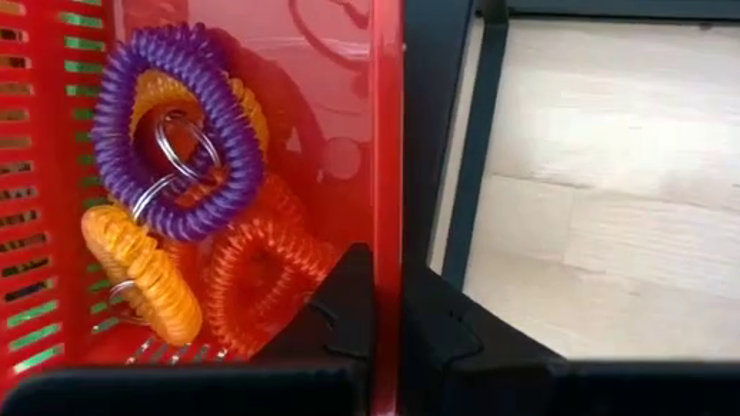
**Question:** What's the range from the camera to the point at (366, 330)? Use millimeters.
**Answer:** 66 millimeters

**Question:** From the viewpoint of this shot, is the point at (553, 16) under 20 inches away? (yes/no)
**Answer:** Yes

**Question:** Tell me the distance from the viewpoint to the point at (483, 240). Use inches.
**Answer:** 12.0 inches

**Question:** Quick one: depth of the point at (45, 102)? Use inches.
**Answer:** 5.6 inches

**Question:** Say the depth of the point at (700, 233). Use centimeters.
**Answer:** 27.3 centimeters

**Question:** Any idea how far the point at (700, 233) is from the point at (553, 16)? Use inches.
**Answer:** 5.9 inches

